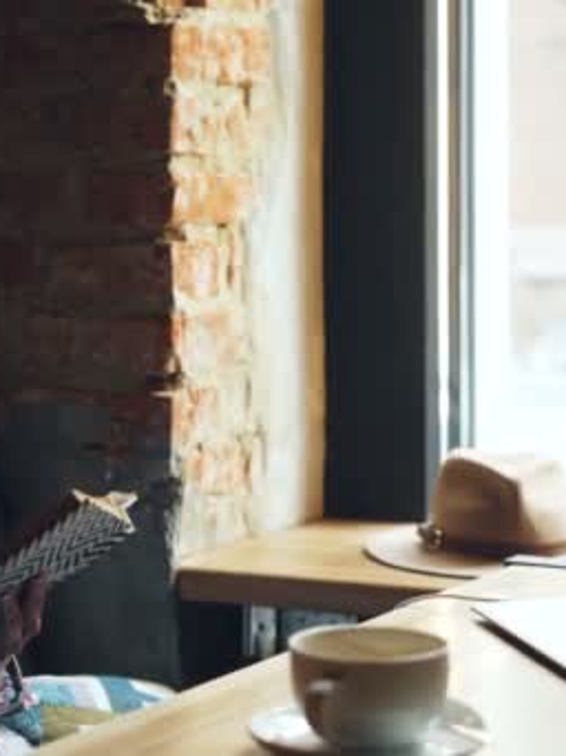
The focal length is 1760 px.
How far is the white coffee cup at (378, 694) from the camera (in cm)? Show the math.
Endpoints: (290, 680), (448, 680)
True span ≈ 9.0 cm
Span in the image = 448 − 290 = 158 px
Depth = focal length × true span / span in the image = 1760 × 9.0 / 158 = 100.3 cm
